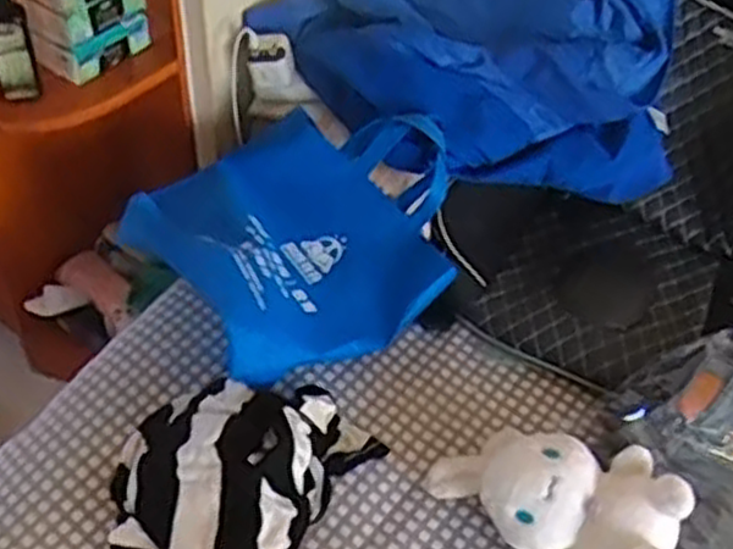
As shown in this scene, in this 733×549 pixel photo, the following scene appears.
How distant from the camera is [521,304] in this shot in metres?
1.345

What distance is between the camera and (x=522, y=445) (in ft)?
3.612

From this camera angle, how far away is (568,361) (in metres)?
1.296

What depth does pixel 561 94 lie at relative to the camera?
1.458m

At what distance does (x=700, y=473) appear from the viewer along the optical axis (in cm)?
111.7

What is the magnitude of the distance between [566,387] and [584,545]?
0.298 meters

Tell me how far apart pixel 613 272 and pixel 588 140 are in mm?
222

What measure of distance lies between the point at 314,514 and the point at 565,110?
29.61 inches

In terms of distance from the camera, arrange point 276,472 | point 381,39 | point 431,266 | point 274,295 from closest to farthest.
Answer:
point 276,472, point 274,295, point 431,266, point 381,39

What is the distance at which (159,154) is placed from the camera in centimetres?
163.6

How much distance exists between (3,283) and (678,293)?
1184 mm

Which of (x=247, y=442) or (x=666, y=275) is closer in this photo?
(x=247, y=442)

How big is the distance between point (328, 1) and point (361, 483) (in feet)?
2.690

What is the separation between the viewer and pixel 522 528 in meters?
1.050

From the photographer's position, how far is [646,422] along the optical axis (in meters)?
1.158

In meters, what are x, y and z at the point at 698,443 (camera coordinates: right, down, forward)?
(0.426, 0.217, 1.143)

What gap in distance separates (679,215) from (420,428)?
1.929 feet

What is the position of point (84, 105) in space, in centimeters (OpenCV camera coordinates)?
(-43.2, -25.9, 144.2)

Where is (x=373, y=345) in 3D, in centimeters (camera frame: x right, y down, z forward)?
(1.0, 10.3, 130.3)

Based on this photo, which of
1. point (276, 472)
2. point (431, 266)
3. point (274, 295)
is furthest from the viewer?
point (431, 266)

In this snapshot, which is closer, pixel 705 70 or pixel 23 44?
pixel 23 44

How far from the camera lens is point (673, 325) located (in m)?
1.316

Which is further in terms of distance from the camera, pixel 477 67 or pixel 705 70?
pixel 705 70
